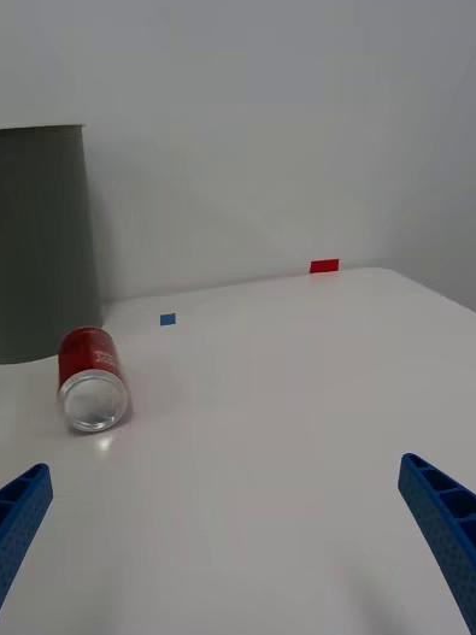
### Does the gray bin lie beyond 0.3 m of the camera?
Yes.

